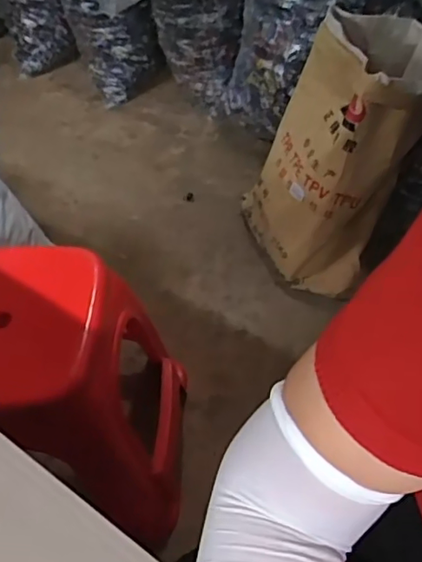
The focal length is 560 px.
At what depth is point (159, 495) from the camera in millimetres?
982

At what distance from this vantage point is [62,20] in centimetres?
194.5

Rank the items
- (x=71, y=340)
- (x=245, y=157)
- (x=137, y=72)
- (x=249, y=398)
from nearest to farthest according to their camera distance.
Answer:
1. (x=71, y=340)
2. (x=249, y=398)
3. (x=245, y=157)
4. (x=137, y=72)

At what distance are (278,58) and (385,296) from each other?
4.238 ft

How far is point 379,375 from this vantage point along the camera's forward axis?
0.252m

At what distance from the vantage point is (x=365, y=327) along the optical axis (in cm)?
26.1

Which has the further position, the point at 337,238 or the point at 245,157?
the point at 245,157

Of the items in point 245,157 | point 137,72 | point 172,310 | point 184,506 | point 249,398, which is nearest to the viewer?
point 184,506

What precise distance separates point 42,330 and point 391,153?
29.38 inches

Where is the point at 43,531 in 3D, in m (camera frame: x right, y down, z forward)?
(-0.110, 0.165, 0.375)

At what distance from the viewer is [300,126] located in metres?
1.196

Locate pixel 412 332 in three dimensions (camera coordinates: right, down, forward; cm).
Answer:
(8.7, 2.2, 24.0)

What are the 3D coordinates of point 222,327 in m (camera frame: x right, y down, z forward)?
(0.028, 0.108, 1.306)

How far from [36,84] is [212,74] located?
0.709 metres

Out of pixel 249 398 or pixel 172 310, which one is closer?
pixel 249 398

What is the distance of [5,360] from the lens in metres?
0.791

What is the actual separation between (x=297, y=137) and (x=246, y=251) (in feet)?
1.335

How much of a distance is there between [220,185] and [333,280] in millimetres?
470

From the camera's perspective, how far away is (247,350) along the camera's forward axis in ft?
4.182

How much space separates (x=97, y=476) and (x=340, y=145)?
0.746 metres

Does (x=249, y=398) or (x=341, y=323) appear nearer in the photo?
(x=341, y=323)

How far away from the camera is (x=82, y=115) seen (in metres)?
1.908

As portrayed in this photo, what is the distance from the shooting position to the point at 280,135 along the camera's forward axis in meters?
1.266
